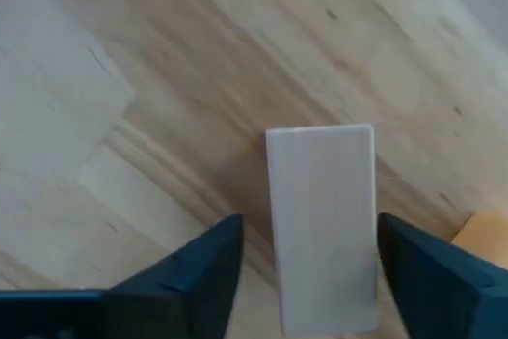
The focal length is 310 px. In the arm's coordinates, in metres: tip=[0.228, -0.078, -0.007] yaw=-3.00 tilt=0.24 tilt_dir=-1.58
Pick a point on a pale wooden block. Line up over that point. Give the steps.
Pale wooden block: at (319, 191)
Where the gripper would land: (314, 226)
Gap right in the image ≈ -0.002 m
Gap up in the image ≈ 0.016 m
Image right, in the arm's axes = (cos(yaw), sin(yaw)) = (cos(-3.00), sin(-3.00)) = (-0.990, -0.141)
Image up, in the arm's axes = (-sin(yaw), cos(yaw)) = (0.141, -0.990)
Move = gap right × image right + gap up × image up = -0.002 × (-0.990, -0.141) + 0.016 × (0.141, -0.990) = (0.004, -0.016) m
Goal = tip + move = (0.228, -0.078) + (0.004, -0.016) = (0.232, -0.094) m
Length of the move = √(0.004² + (-0.016)²) = 0.016 m
Lined up to begin with (within 0.02 m)? 0.016 < 0.02, so yes
